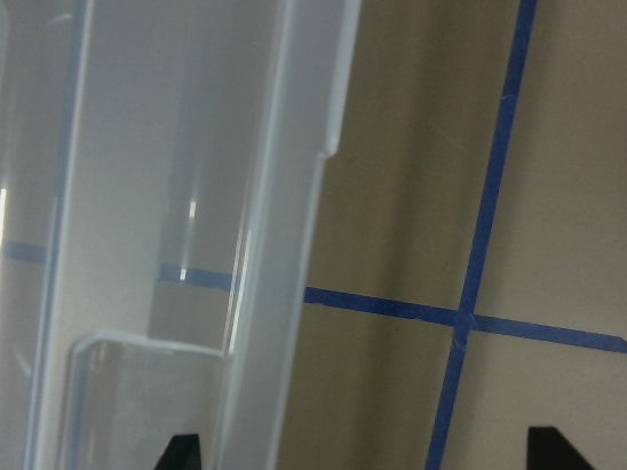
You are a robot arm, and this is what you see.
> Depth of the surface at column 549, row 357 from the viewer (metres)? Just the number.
0.329
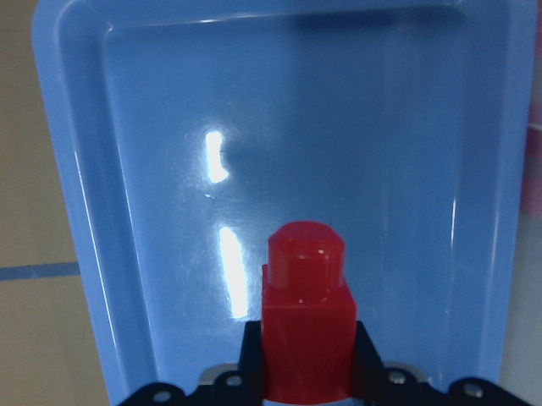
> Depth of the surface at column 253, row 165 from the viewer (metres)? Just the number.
0.247
